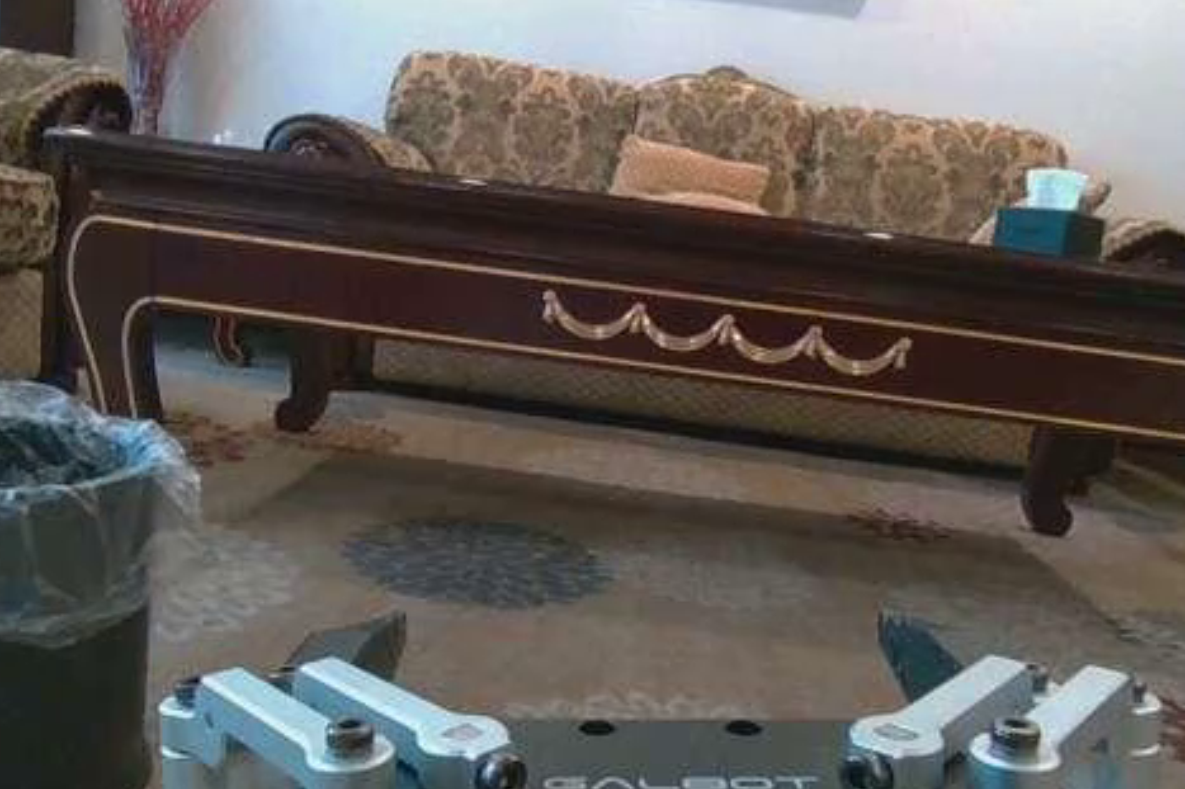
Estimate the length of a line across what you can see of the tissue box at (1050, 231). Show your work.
Physical span ≈ 16.6 cm
Endpoints: (995, 225), (1103, 238)
Span in pixels = √((1103 - 995)² + (238 - 225)²) = 109 px
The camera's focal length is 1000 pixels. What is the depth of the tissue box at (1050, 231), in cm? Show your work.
Distance = focal length · physical span / span in pixels = 1000 · 16.6 / 109 = 152.3 cm
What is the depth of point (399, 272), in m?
1.239
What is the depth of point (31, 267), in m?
1.851
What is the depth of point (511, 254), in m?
1.227
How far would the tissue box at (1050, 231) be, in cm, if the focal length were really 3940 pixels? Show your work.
Distance = focal length · physical span / span in pixels = 3940 · 16.6 / 109 = 600.0 cm
